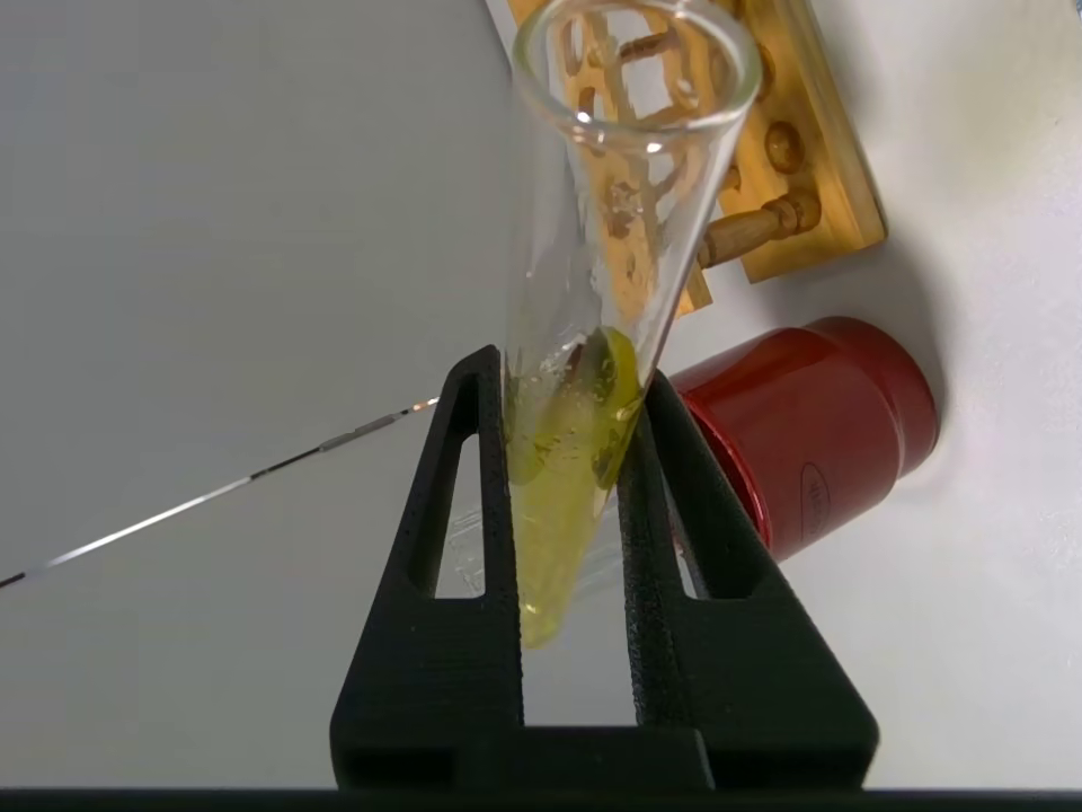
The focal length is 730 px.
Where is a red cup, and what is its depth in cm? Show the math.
Pixel: (812, 402)
Opposite edges: (772, 333), (871, 506)
Size in the image = sqrt((871 - 772)**2 + (506 - 333)**2) = 199 px
Real size ~ 7.4 cm
Depth = focal length * real size / size in the image = 730 * 7.4 / 199 = 27.1 cm
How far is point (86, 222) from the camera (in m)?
0.38
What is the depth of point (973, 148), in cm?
22.1
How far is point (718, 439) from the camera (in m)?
0.24
